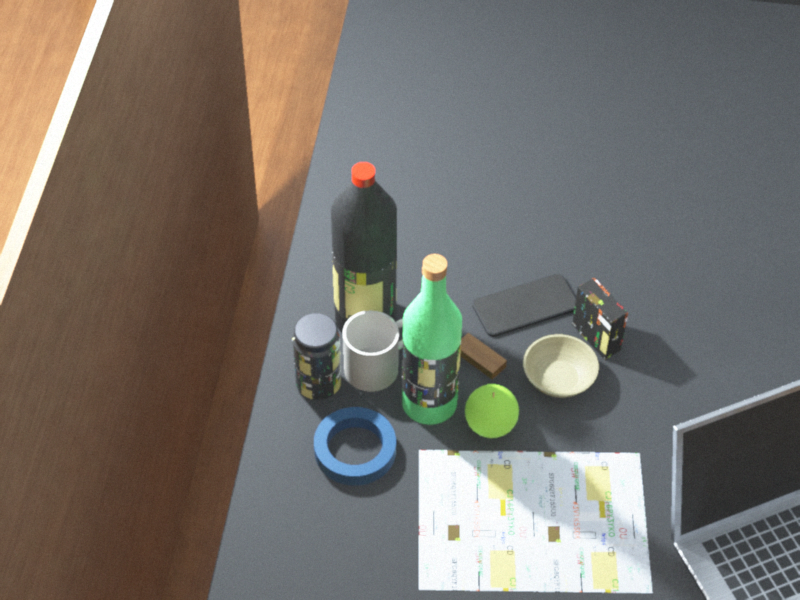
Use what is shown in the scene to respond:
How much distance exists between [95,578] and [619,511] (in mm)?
788

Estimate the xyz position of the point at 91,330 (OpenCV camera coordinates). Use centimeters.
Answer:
(-42.0, 4.1, 220.2)

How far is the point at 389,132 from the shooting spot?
2.556 metres

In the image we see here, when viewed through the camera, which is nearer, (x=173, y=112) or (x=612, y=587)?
(x=612, y=587)

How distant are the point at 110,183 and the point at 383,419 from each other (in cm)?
49.3

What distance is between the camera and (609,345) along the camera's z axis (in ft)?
7.421

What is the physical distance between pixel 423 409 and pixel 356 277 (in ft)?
0.657

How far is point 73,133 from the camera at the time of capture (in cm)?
201.4

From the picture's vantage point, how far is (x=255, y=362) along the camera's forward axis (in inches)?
125.68

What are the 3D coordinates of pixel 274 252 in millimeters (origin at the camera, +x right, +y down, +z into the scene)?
(-261, -99, 3366)

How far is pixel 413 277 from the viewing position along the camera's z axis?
7.792 feet

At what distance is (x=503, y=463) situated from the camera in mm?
2178

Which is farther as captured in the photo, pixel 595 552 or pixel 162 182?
pixel 162 182

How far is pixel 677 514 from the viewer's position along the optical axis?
2.061 m

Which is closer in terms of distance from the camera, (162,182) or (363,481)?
(363,481)

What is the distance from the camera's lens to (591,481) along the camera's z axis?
85.08 inches

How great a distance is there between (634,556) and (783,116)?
2.800 ft

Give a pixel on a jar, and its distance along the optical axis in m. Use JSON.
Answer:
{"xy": [317, 356], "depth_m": 2.155}

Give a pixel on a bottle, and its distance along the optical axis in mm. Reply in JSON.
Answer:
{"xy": [431, 348], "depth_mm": 2078}
